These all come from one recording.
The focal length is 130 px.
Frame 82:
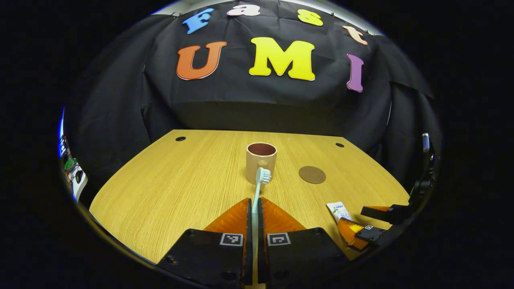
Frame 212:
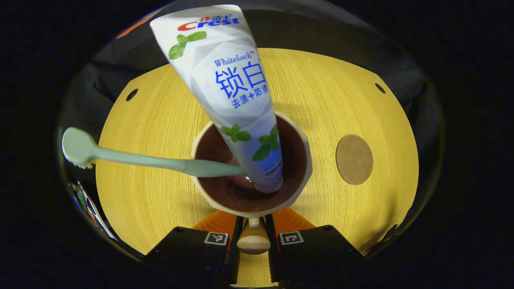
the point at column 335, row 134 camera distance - 201 millimeters
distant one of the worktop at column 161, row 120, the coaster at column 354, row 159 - the worktop
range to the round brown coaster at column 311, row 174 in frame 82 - 344 millimeters
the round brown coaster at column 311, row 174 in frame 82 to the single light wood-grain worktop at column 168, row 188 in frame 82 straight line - 396 millimeters
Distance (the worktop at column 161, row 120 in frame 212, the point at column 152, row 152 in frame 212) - 78 millimeters
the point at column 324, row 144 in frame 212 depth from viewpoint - 195 millimeters
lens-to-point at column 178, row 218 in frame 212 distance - 156 millimeters
